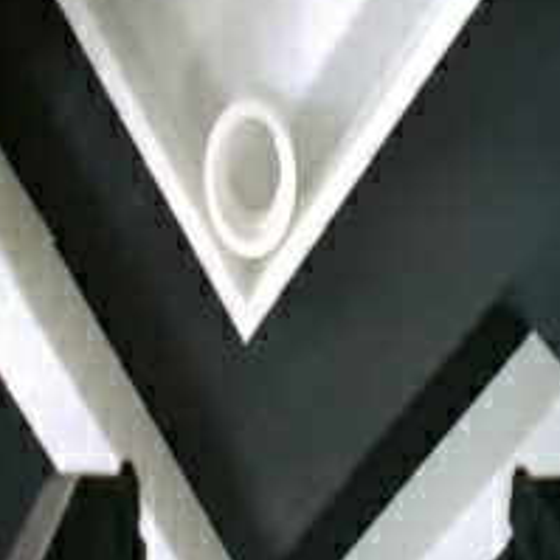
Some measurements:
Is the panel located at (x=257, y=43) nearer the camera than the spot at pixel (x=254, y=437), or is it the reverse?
Closer: the panel located at (x=257, y=43)
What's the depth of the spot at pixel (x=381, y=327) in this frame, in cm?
Roughly 19.8 centimetres from the viewpoint.
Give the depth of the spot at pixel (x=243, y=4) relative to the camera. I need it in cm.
That's 17.3 centimetres.
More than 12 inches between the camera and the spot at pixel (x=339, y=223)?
nope
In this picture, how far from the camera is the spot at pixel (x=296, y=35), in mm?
Looks like 176 millimetres.
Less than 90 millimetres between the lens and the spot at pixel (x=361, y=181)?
nope
